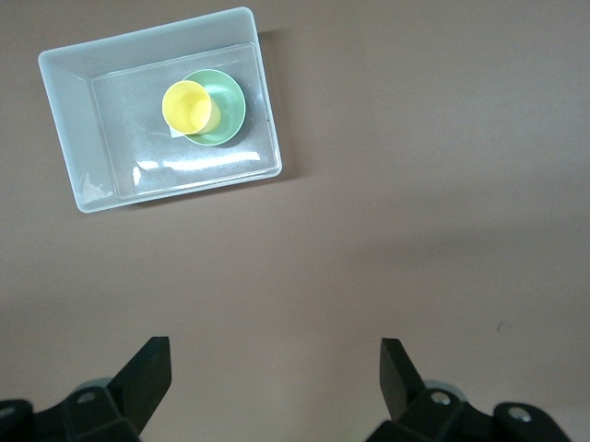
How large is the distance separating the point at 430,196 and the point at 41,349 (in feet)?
2.552

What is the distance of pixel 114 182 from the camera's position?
63.3 centimetres

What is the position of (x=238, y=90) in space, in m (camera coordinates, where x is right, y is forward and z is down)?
(-0.097, 0.579, -0.219)

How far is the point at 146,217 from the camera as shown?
2.099 feet

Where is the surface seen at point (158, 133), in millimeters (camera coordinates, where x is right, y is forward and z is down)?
(-244, 620, -159)

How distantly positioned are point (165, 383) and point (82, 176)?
20.56 inches

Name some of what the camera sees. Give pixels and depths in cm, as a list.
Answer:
- bowl (231,105): 61.1 cm
- tub (69,121): 55.2 cm
- cup (186,105): 56.9 cm

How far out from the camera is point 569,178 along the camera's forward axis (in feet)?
2.004

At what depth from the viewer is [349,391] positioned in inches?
26.51

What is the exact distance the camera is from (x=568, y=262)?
0.630 m

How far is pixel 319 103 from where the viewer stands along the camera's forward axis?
60.6 centimetres

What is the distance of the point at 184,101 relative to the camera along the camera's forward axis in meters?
0.564

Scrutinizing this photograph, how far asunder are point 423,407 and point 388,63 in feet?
1.964

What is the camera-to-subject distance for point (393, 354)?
0.439 feet

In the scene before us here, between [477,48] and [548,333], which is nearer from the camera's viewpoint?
[477,48]

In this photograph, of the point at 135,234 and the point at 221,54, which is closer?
the point at 221,54

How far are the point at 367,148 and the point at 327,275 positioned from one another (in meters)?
0.234
